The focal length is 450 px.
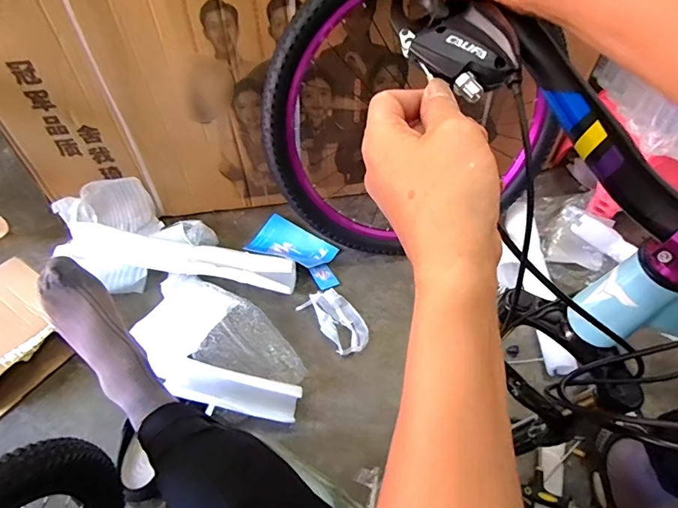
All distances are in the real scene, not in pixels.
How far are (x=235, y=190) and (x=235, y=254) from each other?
0.697ft

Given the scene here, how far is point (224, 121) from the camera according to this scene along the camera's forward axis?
0.994 metres

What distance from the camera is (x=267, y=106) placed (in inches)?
33.94

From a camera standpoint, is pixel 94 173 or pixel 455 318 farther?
pixel 94 173

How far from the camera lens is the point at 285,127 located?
0.905m

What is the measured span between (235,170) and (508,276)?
0.709 metres

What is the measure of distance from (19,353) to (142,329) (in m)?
0.238

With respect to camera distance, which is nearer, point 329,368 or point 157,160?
point 329,368

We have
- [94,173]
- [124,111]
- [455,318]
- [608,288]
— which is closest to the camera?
[455,318]

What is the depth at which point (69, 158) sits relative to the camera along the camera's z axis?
1029 mm

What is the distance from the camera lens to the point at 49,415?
867 mm

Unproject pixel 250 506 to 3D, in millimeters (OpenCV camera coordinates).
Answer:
(-104, 295, 522)

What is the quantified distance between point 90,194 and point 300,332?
0.614 m

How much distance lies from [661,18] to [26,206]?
146.3 cm

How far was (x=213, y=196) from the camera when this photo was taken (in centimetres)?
118.5

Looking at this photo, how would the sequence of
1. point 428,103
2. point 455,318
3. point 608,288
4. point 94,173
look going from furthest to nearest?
1. point 94,173
2. point 608,288
3. point 428,103
4. point 455,318

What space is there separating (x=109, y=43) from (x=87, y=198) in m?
0.397

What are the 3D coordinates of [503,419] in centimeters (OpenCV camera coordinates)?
(8.4, 8.5, 22.8)

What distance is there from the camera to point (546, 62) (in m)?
0.294

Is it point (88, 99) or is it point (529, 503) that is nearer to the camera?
point (529, 503)

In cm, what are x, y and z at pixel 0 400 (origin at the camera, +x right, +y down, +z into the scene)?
(-68.2, 29.5, 89.8)

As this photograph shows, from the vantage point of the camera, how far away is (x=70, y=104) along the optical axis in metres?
0.941

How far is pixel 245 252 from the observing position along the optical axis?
105.9 cm
